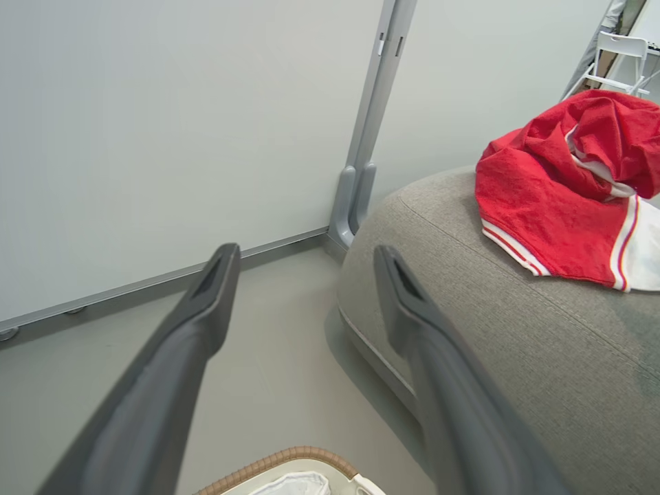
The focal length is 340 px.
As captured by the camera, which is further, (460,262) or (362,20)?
(362,20)

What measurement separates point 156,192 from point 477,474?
54.2 cm

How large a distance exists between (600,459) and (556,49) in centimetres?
117.7

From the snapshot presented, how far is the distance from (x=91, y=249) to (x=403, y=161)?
2.360 feet

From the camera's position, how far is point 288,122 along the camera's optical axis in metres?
0.58

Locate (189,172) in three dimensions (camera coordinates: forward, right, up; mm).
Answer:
(510, -223, 121)

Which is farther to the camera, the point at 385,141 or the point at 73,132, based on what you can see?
the point at 385,141

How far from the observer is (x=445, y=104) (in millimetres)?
843

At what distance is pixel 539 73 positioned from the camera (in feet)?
3.47

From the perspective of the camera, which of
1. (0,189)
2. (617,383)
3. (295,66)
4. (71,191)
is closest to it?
(617,383)

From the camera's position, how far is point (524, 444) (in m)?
0.06

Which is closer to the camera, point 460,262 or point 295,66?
point 460,262

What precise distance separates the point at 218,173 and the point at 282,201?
164 millimetres

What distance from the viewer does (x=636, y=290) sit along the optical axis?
1.137 ft

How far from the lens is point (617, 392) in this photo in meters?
0.31

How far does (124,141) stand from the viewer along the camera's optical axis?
42.0 cm

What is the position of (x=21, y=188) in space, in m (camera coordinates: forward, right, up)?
(0.370, -0.385, 0.074)

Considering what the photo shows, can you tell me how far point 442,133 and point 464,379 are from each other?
3.118 feet

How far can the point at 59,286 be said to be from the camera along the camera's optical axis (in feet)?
1.55

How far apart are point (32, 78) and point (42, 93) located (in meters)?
0.02

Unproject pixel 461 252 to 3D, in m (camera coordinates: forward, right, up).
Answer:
(0.401, 0.152, -0.005)

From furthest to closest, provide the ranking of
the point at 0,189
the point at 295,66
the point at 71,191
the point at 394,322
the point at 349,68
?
the point at 349,68 > the point at 295,66 > the point at 71,191 > the point at 0,189 > the point at 394,322

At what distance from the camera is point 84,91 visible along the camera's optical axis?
35.9 cm
